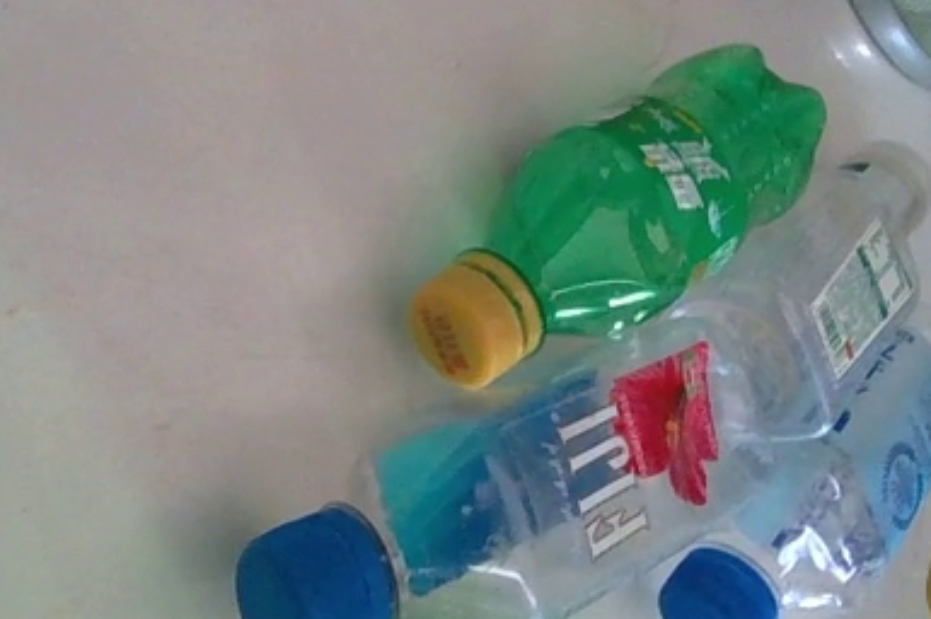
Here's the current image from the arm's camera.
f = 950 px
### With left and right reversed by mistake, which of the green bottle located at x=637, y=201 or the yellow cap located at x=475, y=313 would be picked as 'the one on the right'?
the yellow cap

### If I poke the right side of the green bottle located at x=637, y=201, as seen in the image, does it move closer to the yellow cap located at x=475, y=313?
yes

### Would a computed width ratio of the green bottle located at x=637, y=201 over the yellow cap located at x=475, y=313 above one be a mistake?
no

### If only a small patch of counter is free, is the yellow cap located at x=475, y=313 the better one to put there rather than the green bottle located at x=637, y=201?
yes

